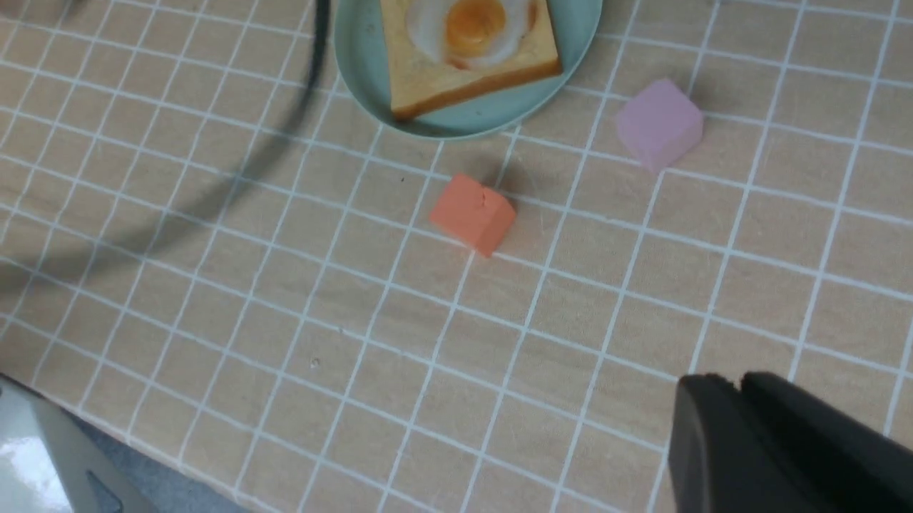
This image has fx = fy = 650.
If y grows downward from the top of the photo, does the pink cube at <660, 120> have a smaller y than the orange cube at <473, 214>? Format: JSON
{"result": "yes"}

If the picture were gradually cropped from its left side, which of the orange cube at <473, 214> or the pink cube at <660, 120> would survive longer? Format: JSON
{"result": "the pink cube"}

Cropping steadily from the left border, which object starts losing pixels first: the pink cube at <660, 120> or the orange cube at <473, 214>? Format: JSON
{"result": "the orange cube"}

